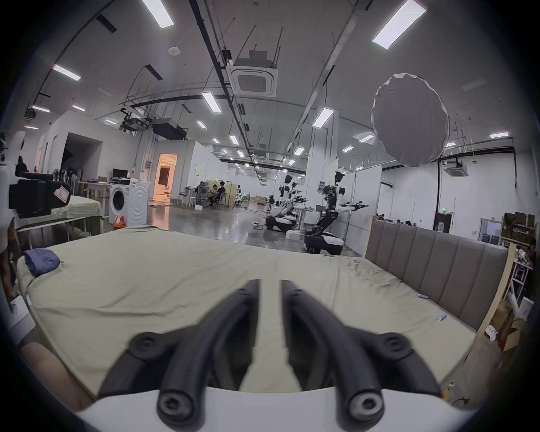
The camera's distance to the spot at pixel 148,142 is greater than its distance to the spot at pixel 216,231 by 8 feet.
The camera is separated from the spot at pixel 270,82 by 9 feet.
Of the spot at pixel 268,127 and the spot at pixel 198,319, nearest the camera position is the spot at pixel 198,319.
